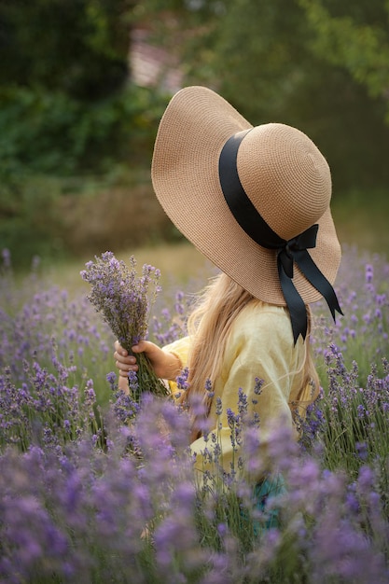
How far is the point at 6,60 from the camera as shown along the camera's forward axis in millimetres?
15320

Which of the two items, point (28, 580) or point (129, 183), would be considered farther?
point (129, 183)

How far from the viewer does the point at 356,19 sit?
10453mm

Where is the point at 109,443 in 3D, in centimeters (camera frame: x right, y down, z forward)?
(-23, 42, 206)

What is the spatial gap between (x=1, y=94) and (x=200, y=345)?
13.4 metres

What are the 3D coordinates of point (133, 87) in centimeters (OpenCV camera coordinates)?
(-121, -409, 1489)

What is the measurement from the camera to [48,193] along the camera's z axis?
444 inches

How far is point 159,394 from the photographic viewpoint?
8.38ft

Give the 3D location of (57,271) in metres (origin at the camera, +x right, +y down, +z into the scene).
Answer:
(-1.73, -0.25, 9.38)

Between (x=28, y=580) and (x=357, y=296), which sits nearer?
(x=28, y=580)

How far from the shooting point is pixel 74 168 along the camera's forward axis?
45.3ft

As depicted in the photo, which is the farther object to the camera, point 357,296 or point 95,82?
point 95,82

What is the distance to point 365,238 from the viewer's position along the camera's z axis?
988 cm

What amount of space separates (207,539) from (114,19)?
12.8m

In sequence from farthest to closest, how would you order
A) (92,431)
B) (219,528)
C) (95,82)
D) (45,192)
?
(95,82)
(45,192)
(92,431)
(219,528)

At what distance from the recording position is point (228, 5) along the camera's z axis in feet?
40.3

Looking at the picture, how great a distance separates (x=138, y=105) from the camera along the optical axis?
46.5 ft

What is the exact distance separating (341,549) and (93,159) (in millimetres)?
13116

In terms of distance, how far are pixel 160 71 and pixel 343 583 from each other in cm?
1261

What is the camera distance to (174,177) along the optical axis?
2.51m

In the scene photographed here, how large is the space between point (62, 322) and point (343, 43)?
640 centimetres

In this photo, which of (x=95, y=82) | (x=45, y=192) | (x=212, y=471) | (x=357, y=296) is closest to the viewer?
(x=212, y=471)

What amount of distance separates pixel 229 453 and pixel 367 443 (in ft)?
1.54
